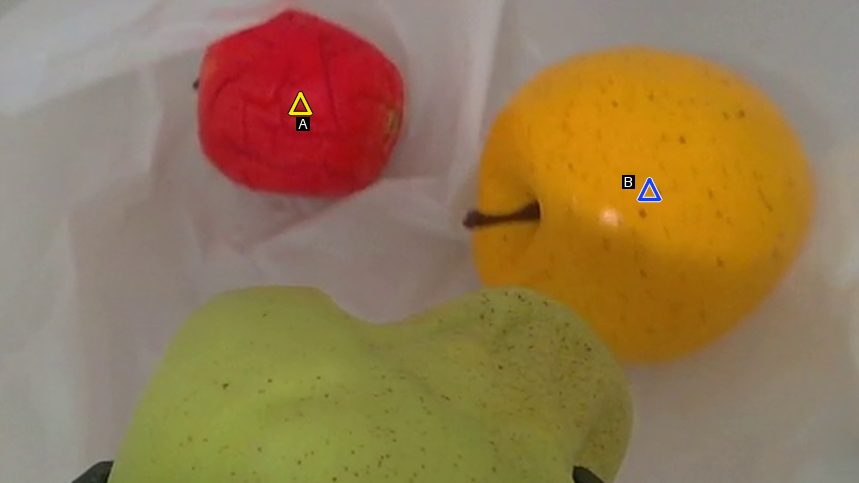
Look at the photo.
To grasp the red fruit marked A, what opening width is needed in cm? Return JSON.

{"answer_cm": 6.3}

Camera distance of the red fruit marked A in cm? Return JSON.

{"answer_cm": 20.4}

